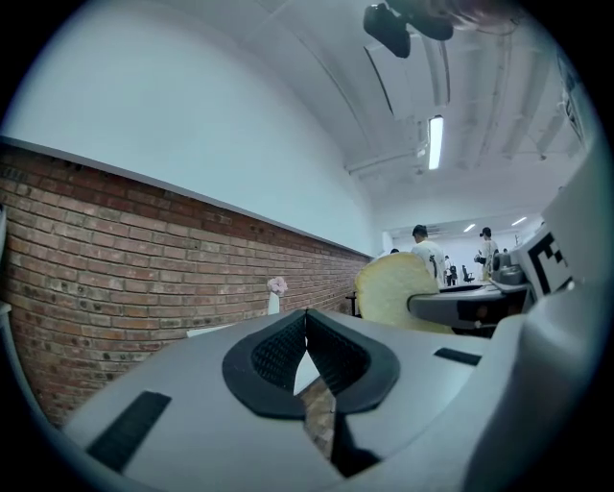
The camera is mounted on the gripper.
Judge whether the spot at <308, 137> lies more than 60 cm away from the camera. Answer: Yes
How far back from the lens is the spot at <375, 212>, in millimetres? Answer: Approximately 3428 mm
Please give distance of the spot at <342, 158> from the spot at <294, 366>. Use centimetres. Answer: Approximately 264.1 cm
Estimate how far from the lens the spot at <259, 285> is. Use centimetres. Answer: Approximately 93.4 cm
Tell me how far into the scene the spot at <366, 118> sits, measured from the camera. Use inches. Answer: Approximately 63.8 in
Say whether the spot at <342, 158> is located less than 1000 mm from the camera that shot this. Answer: No
